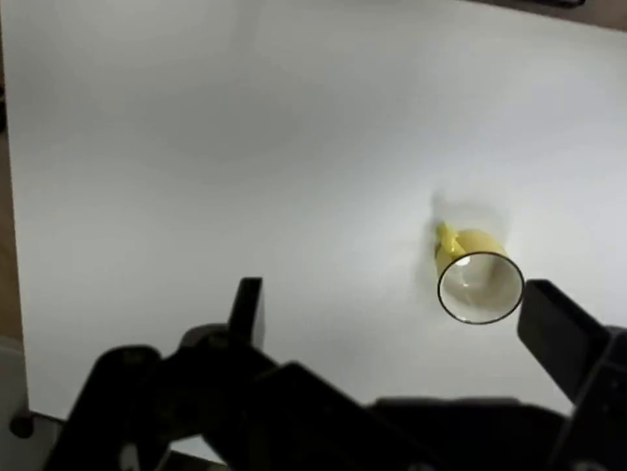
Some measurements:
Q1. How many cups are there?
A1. There is one cup.

Q2. What's the distance to the cup near (479,288) from the camera position? Report lengths in m.
A2. approx. 0.608 meters

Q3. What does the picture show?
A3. A yellow cup with a white interior and a dark rim sits on a white tabletop, with black gripper parts along the bottom and right of the view.

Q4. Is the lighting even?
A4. No, the surface is brighter in some areas and greyer in others, and the gripper looks very dark.

Q5. The spot at pixel (362,261) vs the spot at pixel (277,69): is the first one nearer the camera? Yes or no?
A5. no

